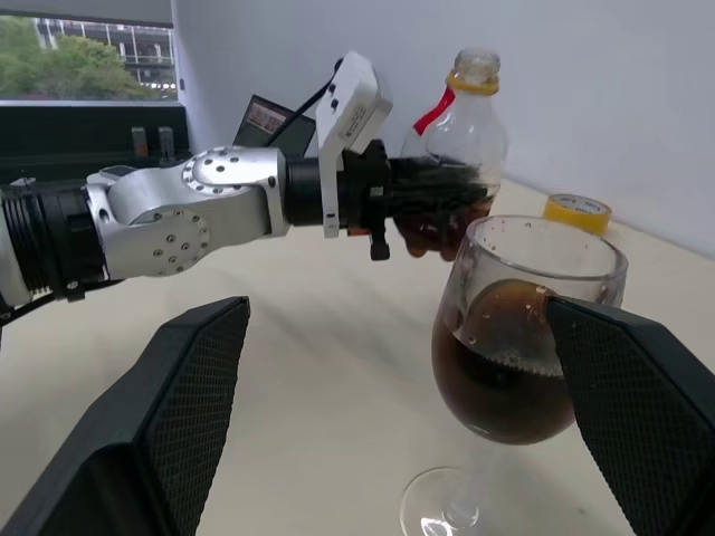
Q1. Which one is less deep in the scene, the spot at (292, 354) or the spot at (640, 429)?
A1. The spot at (640, 429)

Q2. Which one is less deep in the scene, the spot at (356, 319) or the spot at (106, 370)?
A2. The spot at (106, 370)

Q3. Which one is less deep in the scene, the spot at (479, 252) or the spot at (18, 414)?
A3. The spot at (479, 252)

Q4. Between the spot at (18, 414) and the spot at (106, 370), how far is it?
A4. 2 inches

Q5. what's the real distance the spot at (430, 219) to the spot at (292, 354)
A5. 6 inches

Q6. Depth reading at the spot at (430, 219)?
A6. 12 inches

